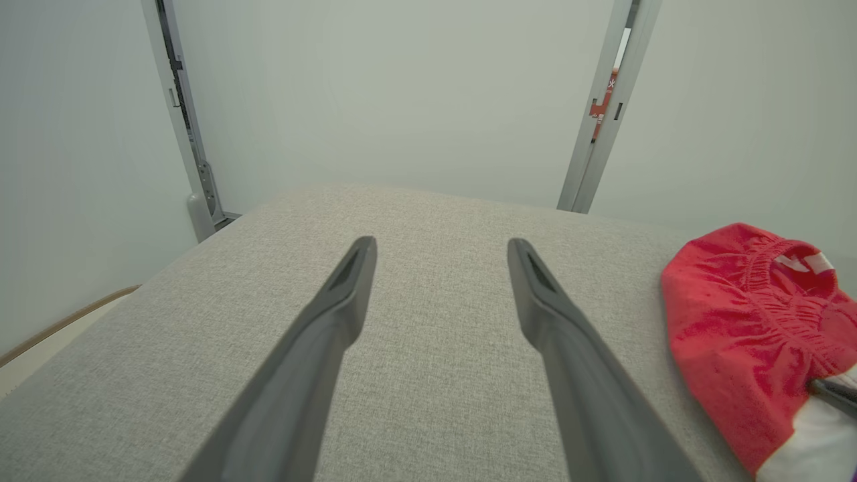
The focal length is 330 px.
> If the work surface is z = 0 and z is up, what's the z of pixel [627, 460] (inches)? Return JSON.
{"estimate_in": 6.3}
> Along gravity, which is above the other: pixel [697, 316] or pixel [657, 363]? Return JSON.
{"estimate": "pixel [697, 316]"}
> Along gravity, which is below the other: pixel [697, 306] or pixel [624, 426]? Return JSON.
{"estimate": "pixel [697, 306]"}
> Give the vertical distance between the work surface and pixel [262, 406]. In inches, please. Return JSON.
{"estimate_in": 6.2}
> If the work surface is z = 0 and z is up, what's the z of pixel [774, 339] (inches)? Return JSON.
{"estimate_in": 1.8}
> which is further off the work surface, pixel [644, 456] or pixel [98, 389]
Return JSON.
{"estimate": "pixel [644, 456]"}
